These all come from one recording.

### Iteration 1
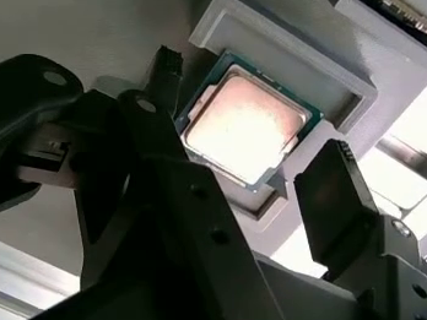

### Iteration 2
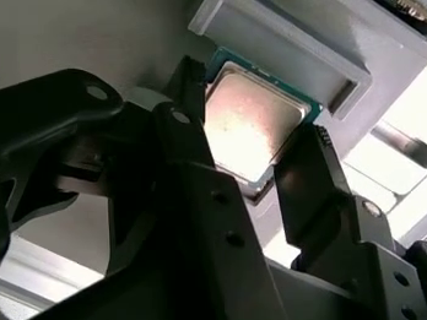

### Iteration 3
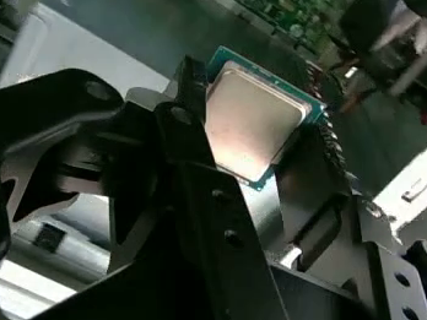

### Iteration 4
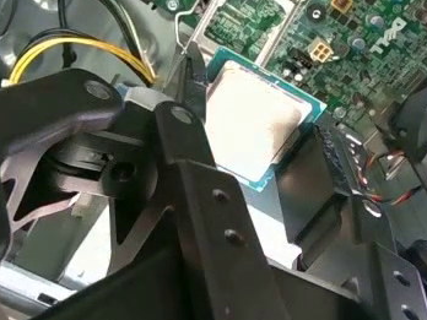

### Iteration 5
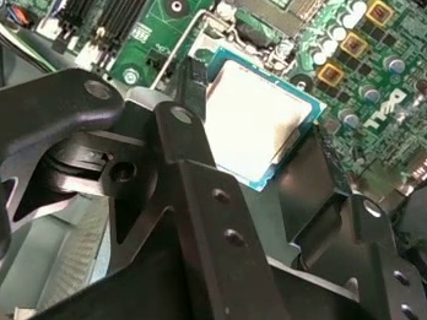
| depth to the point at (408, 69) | 24.8 cm |
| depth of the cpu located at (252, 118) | 14.9 cm |
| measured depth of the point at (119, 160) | 10.7 cm |
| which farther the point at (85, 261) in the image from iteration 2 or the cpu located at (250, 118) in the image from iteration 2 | The point at (85, 261) in the image from iteration 2 |
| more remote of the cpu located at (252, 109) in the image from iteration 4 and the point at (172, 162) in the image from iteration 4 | The cpu located at (252, 109) in the image from iteration 4 |
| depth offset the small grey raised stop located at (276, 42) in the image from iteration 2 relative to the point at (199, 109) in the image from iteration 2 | 2.1 cm |
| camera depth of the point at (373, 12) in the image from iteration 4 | 29.5 cm |
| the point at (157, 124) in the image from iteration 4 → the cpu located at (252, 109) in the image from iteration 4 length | 4.9 cm |
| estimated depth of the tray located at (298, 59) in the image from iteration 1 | 14.2 cm |
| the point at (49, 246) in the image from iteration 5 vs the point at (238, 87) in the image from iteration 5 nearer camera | The point at (238, 87) in the image from iteration 5 |
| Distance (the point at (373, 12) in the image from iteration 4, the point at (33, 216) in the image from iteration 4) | 25.8 cm |
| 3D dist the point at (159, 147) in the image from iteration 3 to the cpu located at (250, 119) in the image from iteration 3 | 5.3 cm |
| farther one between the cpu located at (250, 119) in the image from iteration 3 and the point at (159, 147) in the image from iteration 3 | The cpu located at (250, 119) in the image from iteration 3 |
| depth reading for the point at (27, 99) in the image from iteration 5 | 9.2 cm |
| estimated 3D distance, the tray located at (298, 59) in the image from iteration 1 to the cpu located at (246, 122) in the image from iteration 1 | 2.5 cm |
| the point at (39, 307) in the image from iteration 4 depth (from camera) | 21.6 cm |
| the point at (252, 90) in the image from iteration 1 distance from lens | 14.5 cm |
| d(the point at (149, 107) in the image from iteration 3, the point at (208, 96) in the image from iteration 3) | 2.7 cm |
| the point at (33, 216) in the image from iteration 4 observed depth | 9.9 cm |
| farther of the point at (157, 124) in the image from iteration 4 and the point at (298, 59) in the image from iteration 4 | The point at (298, 59) in the image from iteration 4 |
